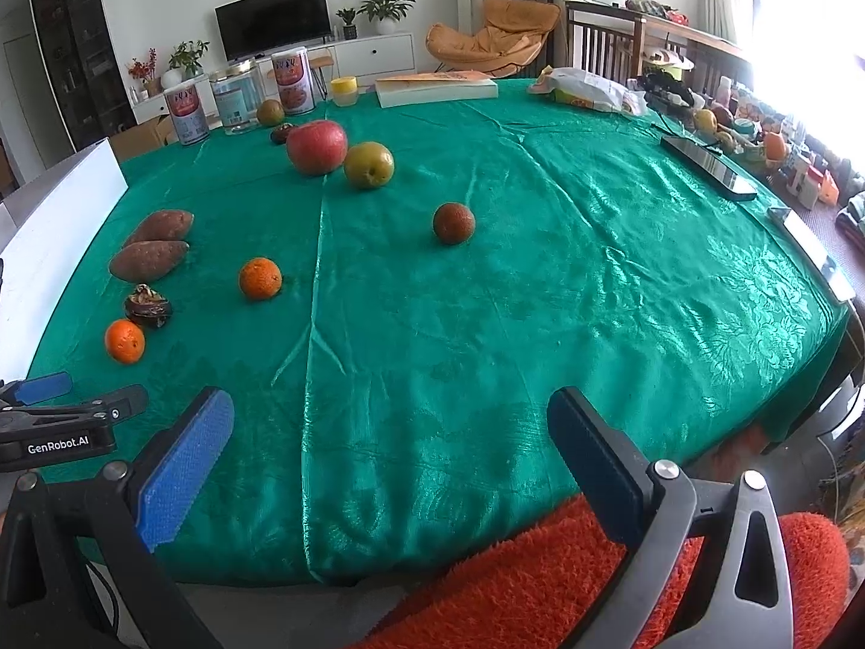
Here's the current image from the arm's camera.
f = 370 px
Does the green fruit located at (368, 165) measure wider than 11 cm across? No.
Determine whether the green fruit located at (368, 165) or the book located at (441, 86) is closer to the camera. green fruit
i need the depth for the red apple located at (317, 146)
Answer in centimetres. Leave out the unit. 37.4
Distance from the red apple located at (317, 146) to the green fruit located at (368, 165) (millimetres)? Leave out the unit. 71
